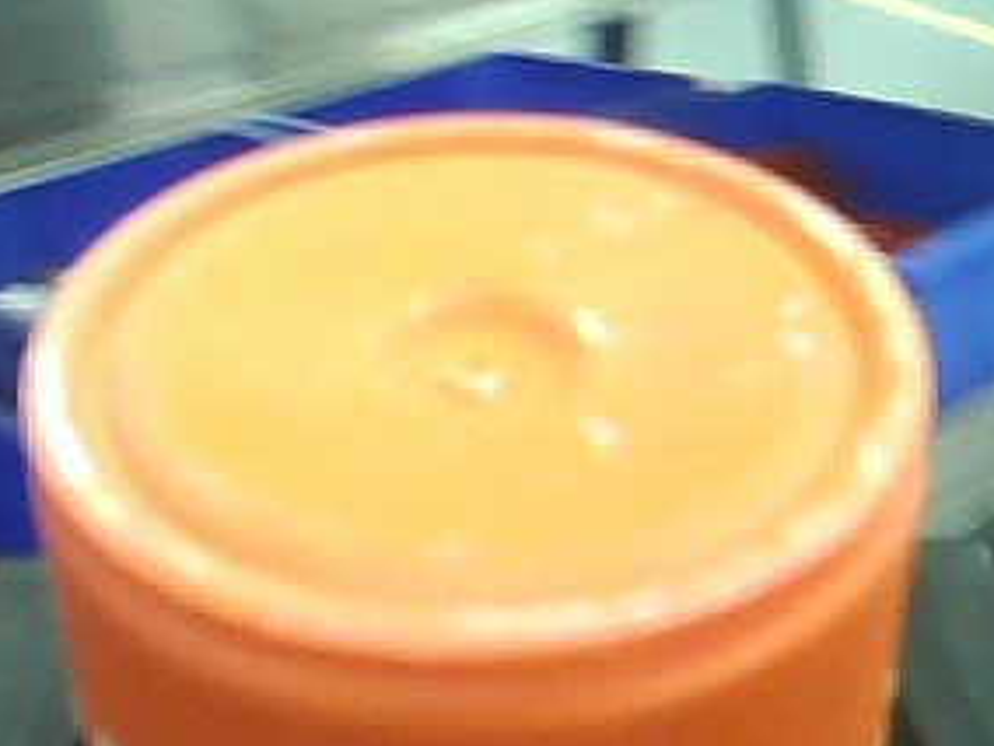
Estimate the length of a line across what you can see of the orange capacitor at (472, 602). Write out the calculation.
Physical span ≈ 4.2 cm
Edges: (57, 602), (908, 602)
Apparent span = 908 - 57 = 851 px
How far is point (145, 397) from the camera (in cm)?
8.6
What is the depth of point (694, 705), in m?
0.077
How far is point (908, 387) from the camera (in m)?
0.089
